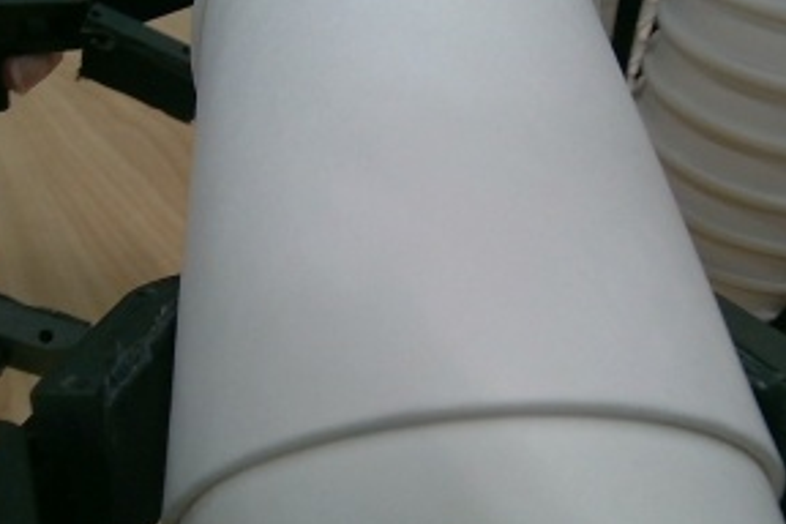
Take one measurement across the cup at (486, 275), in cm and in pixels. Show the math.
Actual span ≈ 5.9 cm
Endpoints: (184, 275), (705, 275)
Apparent span = 705 − 184 = 521 px
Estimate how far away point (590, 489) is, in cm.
4.5
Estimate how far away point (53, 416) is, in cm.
6.3
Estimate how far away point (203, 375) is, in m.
0.06
